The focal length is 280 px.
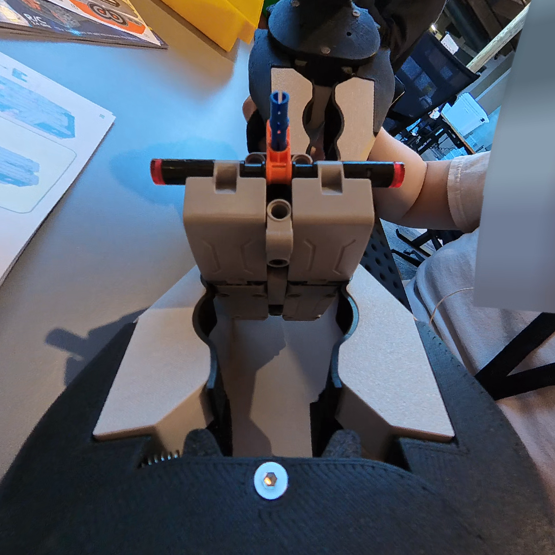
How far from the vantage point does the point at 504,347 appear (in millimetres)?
245

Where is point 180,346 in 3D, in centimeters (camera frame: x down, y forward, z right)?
(2.0, 8.2, -2.8)

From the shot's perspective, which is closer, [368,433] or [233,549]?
[233,549]

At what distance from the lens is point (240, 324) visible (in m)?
0.186

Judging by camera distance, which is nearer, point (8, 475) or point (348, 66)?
point (8, 475)

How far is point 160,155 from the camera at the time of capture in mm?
225

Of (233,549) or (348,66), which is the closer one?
(233,549)

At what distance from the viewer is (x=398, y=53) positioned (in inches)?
37.06

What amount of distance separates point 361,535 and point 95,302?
14.4cm

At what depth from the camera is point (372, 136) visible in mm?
167

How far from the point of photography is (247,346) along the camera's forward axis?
0.180 meters

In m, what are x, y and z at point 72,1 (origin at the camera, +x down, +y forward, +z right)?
(-0.244, 0.258, -0.182)

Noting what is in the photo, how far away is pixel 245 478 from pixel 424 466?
0.035m

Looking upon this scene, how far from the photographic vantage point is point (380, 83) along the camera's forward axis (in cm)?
18.0

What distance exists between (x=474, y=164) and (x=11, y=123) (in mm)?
449

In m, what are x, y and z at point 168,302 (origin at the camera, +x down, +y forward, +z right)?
(0.009, 0.101, -0.039)

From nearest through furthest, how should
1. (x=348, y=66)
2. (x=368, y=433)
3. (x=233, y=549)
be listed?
1. (x=233, y=549)
2. (x=368, y=433)
3. (x=348, y=66)

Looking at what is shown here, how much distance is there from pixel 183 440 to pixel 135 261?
124mm

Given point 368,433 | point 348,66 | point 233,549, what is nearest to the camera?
point 233,549

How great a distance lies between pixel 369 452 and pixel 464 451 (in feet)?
0.067

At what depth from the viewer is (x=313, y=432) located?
0.571 ft

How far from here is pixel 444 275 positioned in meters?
0.339

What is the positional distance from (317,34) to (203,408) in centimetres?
21.9
